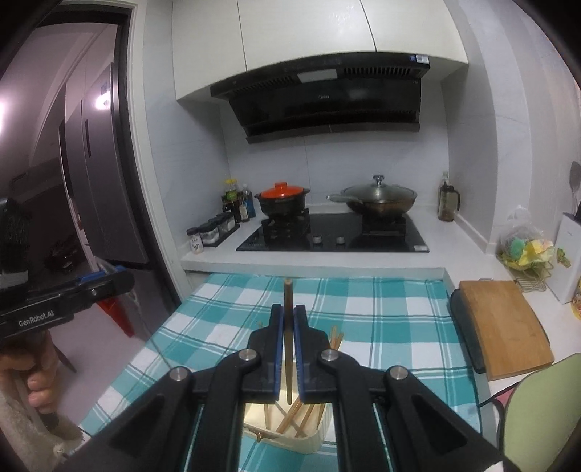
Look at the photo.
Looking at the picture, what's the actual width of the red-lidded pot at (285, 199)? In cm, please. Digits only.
20
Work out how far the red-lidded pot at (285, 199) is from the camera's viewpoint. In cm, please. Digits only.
90
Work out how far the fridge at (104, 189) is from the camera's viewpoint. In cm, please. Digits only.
82
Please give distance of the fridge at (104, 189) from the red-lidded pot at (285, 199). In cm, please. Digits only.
94
